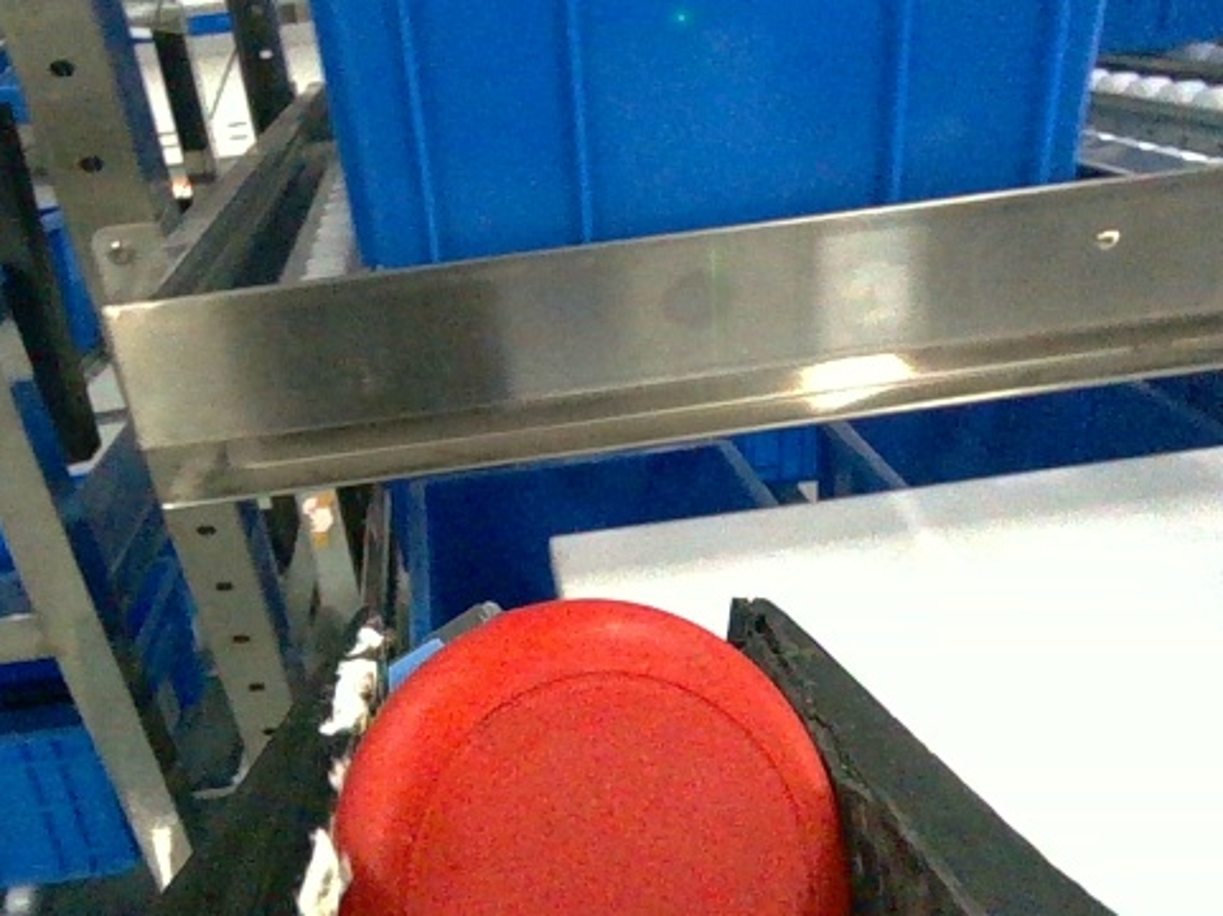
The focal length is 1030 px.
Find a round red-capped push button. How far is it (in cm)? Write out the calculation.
Pixel: (588, 805)
Edges: (341, 798), (835, 798)
Size in pixels = 835 - 341 = 494 px
Real size: about 3.5 cm
Depth = focal length * real size / size in pixels = 1030 * 3.5 / 494 = 7.3 cm
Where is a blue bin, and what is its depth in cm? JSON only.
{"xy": [723, 31], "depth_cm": 41.8}
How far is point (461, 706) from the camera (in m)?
0.074
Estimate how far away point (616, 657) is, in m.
0.075
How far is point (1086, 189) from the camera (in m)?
0.438
